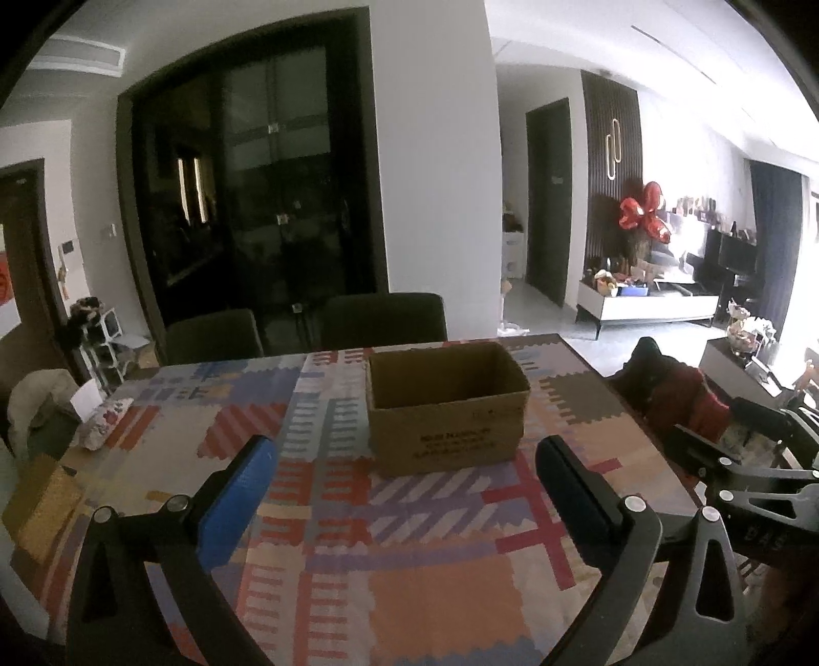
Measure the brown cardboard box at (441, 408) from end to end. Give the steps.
Actual size ≈ 21.9 cm
Edges: (368, 416), (527, 399)
Apparent size = √((527 - 368)² + (416 - 399)²) = 160 px
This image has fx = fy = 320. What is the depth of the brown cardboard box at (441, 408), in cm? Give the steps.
Distance = focal length · actual size / apparent size = 320 · 21.9 / 160 = 43.8 cm
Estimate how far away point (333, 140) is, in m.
1.272
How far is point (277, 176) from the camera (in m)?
1.336
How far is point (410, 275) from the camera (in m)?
1.548
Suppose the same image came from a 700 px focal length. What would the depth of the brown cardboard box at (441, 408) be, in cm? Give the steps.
Distance = focal length · actual size / apparent size = 700 · 21.9 / 160 = 95.8 cm
